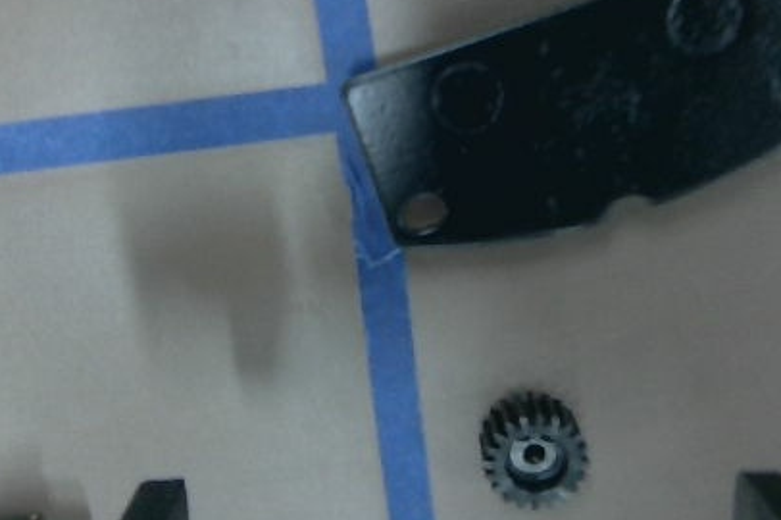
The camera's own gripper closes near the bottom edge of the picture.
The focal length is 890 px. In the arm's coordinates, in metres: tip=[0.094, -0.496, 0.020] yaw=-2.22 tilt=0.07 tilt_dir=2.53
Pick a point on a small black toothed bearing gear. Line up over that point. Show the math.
Small black toothed bearing gear: at (531, 445)
Spot straight below the gripper: (444, 415)
Offset right in the image ≈ 0.017 m
Offset up in the image ≈ -0.005 m
Image right, in the arm's axes = (cos(yaw), sin(yaw)) = (cos(-2.22), sin(-2.22)) = (-0.605, -0.797)
Image up, in the arm's axes = (-sin(yaw), cos(yaw)) = (0.797, -0.605)
Move = offset right × image right + offset up × image up = 0.017 × (-0.605, -0.797) + (-0.005) × (0.797, -0.605) = (-0.014, -0.011) m
New position = tip + move = (0.094, -0.496) + (-0.014, -0.011) = (0.080, -0.507) m
Distance to move = √((-0.014)² + (-0.011)²) = 0.018 m
Lined up before moving (within 0.02 m)? 0.018 < 0.02, so yes
